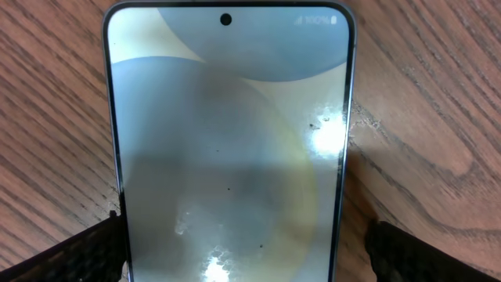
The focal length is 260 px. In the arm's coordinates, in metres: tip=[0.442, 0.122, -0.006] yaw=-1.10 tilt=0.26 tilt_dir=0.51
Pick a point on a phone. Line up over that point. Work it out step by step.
Phone: at (227, 134)
Going straight down, the gripper lands at: (248, 231)
Error right in the image ≈ -0.007 m
Error up in the image ≈ 0.039 m
Image right, in the arm's axes = (cos(yaw), sin(yaw)) = (cos(-1.10), sin(-1.10)) = (0.454, -0.891)
Image up, in the arm's axes = (-sin(yaw), cos(yaw)) = (0.891, 0.454)
Move = error right * image right + error up * image up = -0.007 * (0.454, -0.891) + 0.039 * (0.891, 0.454) = (0.032, 0.024) m
Target = tip + move = (0.442, 0.122) + (0.032, 0.024) = (0.474, 0.146) m
Distance to move = sqrt(0.032^2 + 0.024^2) = 0.040 m
Lined up to begin with (within 0.02 m)? 0.040 >= 0.02, so no
